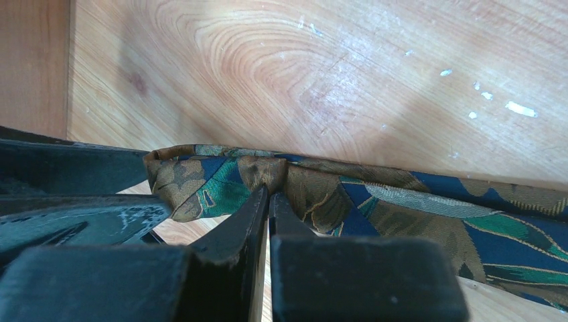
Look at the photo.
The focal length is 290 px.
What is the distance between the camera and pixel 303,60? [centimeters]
12.7 cm

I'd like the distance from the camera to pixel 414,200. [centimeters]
10.9 cm

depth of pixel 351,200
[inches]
4.7 in

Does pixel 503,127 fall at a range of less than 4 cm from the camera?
nope

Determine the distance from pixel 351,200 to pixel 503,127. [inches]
2.3 in

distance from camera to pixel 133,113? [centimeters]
20.0 cm

